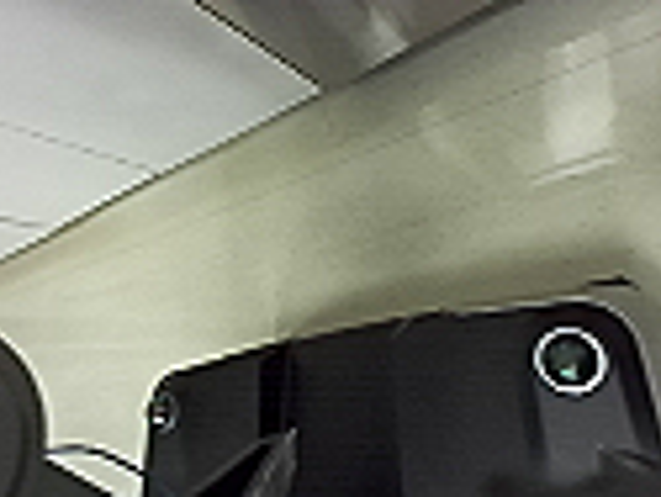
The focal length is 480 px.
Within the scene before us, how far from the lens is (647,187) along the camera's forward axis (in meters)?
0.61

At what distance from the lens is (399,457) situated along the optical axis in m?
0.45

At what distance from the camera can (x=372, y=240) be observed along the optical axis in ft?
2.77

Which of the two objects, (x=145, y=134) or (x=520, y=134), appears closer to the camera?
(x=520, y=134)

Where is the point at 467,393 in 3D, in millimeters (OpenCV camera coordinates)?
(127, 134, 430)

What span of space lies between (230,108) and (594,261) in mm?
696

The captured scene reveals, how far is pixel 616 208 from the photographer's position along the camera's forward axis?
0.63 meters

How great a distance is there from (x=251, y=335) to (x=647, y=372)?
0.76 metres

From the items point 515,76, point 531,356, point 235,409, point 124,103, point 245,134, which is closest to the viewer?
point 531,356

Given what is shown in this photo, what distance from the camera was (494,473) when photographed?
0.40 m

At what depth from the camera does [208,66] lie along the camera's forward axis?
32.04 inches

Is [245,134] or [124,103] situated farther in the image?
[245,134]

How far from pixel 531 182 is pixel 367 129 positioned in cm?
32.1

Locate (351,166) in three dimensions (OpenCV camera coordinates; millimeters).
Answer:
(41, -154, 895)

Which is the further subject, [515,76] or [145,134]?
[145,134]

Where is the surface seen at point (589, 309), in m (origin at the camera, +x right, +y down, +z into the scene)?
(0.216, 0.051, 0.383)

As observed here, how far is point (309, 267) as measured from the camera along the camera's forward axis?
0.92m

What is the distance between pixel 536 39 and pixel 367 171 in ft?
1.15

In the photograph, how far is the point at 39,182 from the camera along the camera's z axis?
1.14m

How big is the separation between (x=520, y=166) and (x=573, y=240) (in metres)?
0.14

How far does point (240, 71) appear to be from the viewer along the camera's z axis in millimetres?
831

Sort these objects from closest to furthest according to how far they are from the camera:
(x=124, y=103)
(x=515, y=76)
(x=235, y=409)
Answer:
1. (x=235, y=409)
2. (x=515, y=76)
3. (x=124, y=103)

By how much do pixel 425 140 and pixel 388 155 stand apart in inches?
2.90
